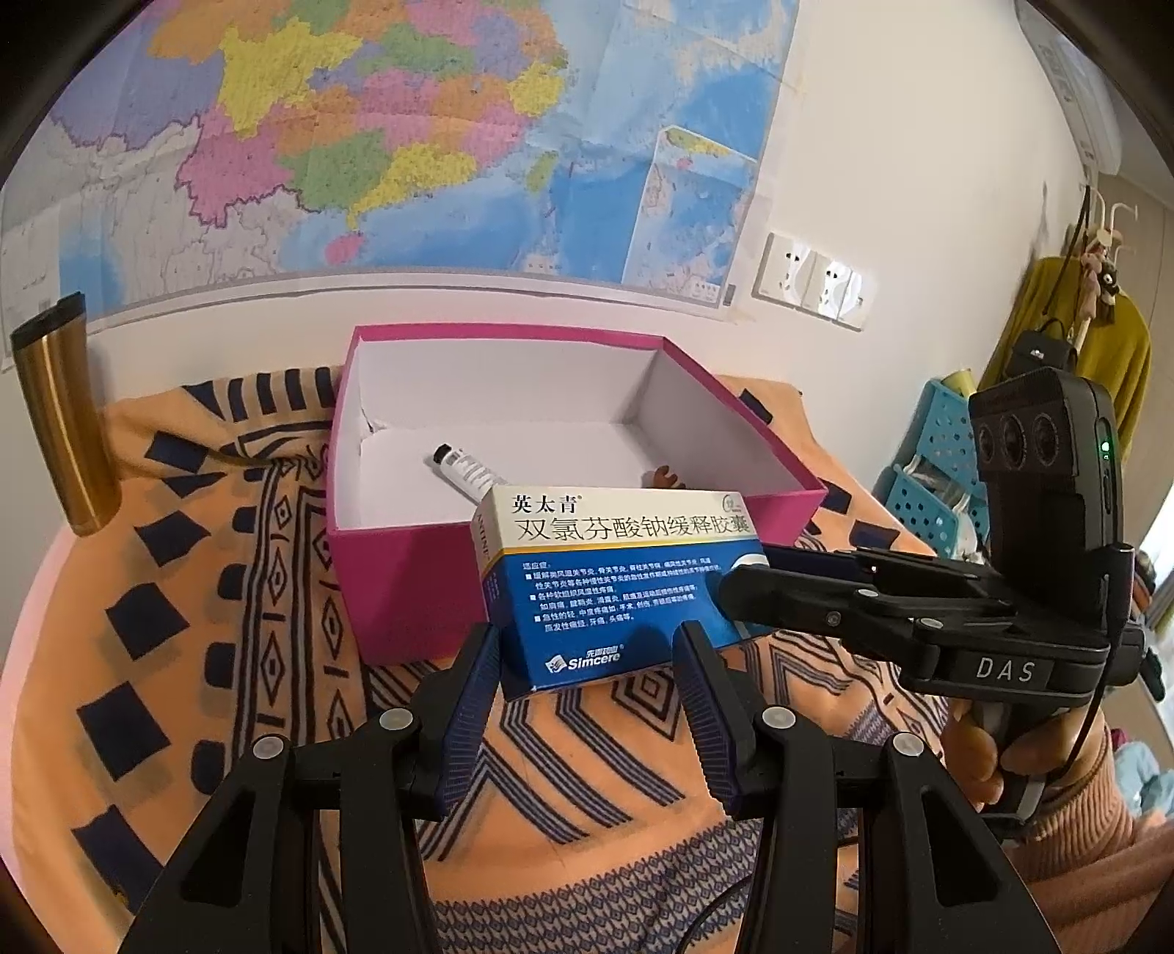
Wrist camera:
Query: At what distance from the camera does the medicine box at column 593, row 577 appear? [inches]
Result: 5.0
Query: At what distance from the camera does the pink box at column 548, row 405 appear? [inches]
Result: 16.9
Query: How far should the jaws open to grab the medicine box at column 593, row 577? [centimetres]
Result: 5.7
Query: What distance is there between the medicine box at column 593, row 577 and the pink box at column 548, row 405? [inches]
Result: 13.0
